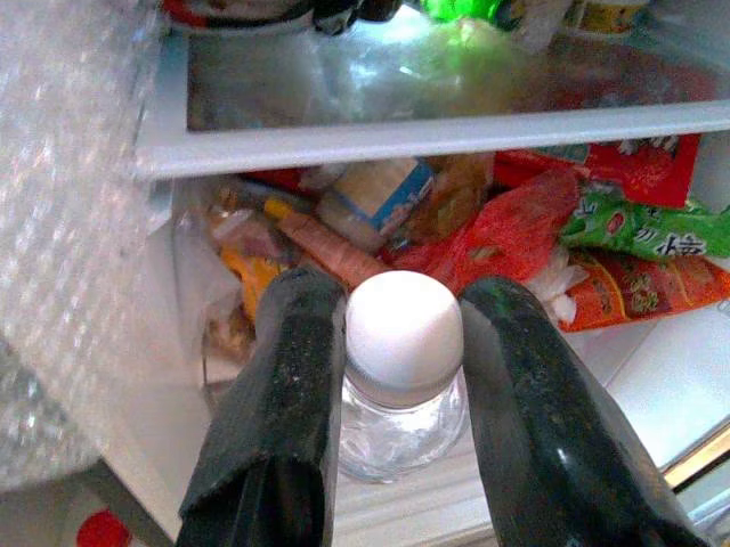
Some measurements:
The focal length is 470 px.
In terms of distance from the camera, does the point at (x=252, y=260) exceed the point at (x=584, y=262)? Answer yes or no.
Answer:
no
In terms of distance from the camera, does the point at (x=276, y=66) exceed the point at (x=711, y=332)? Answer yes or no.
Answer:
no
In terms of distance from the camera, does the point at (x=309, y=378) exceed the point at (x=51, y=212)? Answer yes or no.
Answer:
no
What's the depth to the point at (x=382, y=197)? Answer in cm. Round it.
Answer:
45 centimeters
